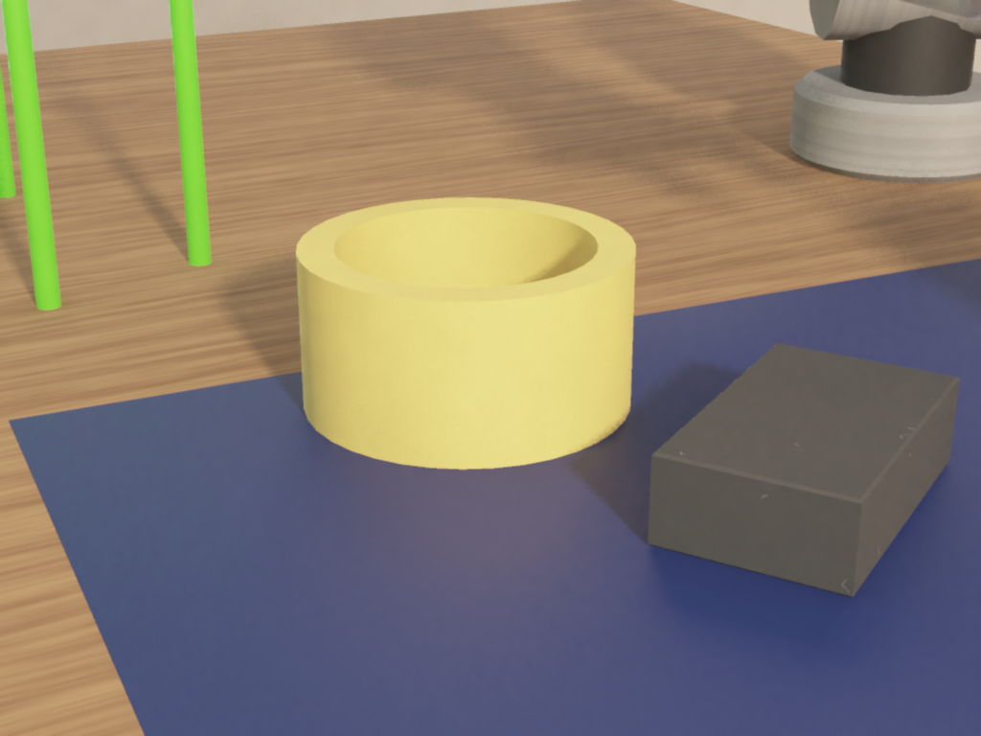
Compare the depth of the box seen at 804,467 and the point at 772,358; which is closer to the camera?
The box seen at 804,467.
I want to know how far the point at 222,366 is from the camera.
Approximately 49.9 centimeters.
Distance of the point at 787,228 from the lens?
Approximately 63.4 centimeters.
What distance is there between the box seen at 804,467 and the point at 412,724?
Approximately 11.4 centimeters.
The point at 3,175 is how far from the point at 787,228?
Approximately 32.9 centimeters.
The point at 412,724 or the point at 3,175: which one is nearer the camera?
The point at 412,724.
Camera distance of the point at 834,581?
Approximately 36.6 centimeters.
